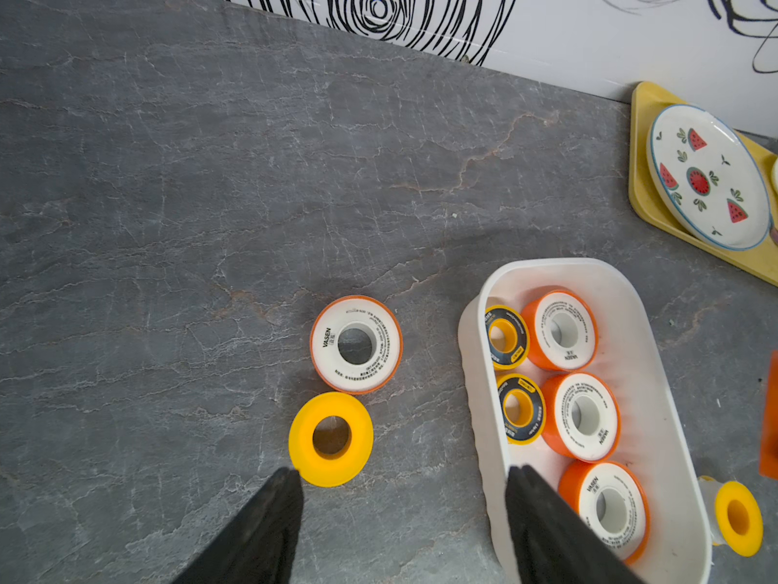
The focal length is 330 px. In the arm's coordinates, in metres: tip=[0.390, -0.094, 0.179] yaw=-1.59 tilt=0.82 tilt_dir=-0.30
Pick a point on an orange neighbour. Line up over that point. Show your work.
Orange neighbour: at (357, 344)
Where the gripper would land: (339, 434)
Gap right in the picture ≈ 0.011 m
Gap up in the picture ≈ 0.065 m
Picture right, in the arm's axes = (cos(yaw), sin(yaw)) = (cos(-1.59), sin(-1.59)) = (-0.019, -1.000)
Picture up, in the arm's axes = (-sin(yaw), cos(yaw)) = (1.000, -0.019)
Move = gap right × picture right + gap up × picture up = 0.011 × (-0.019, -1.000) + 0.065 × (1.000, -0.019) = (0.065, -0.012) m
Goal = tip + move = (0.390, -0.094) + (0.065, -0.012) = (0.455, -0.106) m
Length of the move = √(0.065² + (-0.012)²) = 0.066 m
Lined up before moving (within 0.02 m)? 0.066 ≥ 0.02, so no
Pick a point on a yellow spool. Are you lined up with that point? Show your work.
Yellow spool: at (330, 439)
Where the gripper would land: (339, 434)
Gap right in the picture ≈ -0.006 m
Gap up in the picture ≈ -0.003 m
Picture right, in the arm's axes = (cos(yaw), sin(yaw)) = (cos(-1.59), sin(-1.59)) = (-0.019, -1.000)
Picture up, in the arm's axes = (-sin(yaw), cos(yaw)) = (1.000, -0.019)
Move = gap right × picture right + gap up × picture up = -0.006 × (-0.019, -1.000) + (-0.003) × (1.000, -0.019) = (-0.003, 0.006) m
Goal = tip + move = (0.390, -0.094) + (-0.003, 0.006) = (0.387, -0.088) m
Length of the move = √((-0.003)² + 0.006²) = 0.007 m
Lined up (within 0.02 m)? 0.007 < 0.02, so yes
